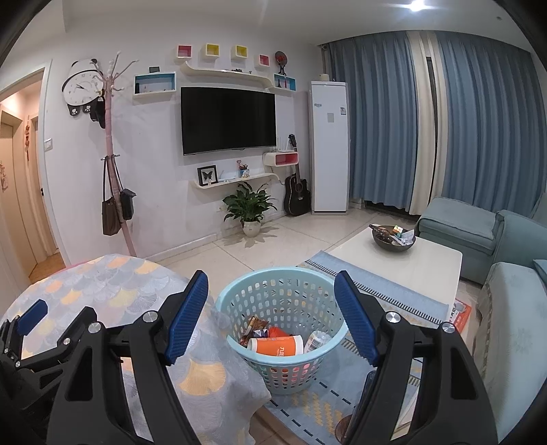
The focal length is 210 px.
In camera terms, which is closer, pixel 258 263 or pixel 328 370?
pixel 328 370

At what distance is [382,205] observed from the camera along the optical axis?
2.622 meters

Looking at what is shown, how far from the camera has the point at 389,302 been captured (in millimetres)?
660

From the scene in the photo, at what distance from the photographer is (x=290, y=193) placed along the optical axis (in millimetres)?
2564

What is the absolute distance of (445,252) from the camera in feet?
2.899

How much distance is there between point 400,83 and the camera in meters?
1.745

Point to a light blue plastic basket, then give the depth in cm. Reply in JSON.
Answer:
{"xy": [280, 294], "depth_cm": 50.9}

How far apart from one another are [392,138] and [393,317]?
8.726ft

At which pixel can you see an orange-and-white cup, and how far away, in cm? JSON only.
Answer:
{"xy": [275, 346], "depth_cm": 38.9}

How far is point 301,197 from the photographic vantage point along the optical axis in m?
2.647

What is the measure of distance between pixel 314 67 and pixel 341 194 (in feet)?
6.226

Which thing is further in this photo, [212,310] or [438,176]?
[438,176]

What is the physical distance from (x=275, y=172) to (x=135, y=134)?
5.190 feet

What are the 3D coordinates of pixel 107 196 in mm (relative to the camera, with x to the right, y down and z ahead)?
(-1229, -193, 1203)

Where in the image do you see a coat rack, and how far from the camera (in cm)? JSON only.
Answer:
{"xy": [115, 171], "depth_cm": 113.9}

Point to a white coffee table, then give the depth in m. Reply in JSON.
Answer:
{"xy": [403, 267], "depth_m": 0.839}

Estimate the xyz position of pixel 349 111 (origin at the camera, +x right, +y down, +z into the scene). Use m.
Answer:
(0.976, -1.405, 2.295)

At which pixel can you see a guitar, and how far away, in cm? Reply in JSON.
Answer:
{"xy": [297, 192], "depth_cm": 260.8}

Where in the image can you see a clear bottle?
[318, 341]

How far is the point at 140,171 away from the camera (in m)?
1.458

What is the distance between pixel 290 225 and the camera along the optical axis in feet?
7.850

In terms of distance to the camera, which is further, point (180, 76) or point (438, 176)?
point (438, 176)

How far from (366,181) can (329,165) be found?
557 mm
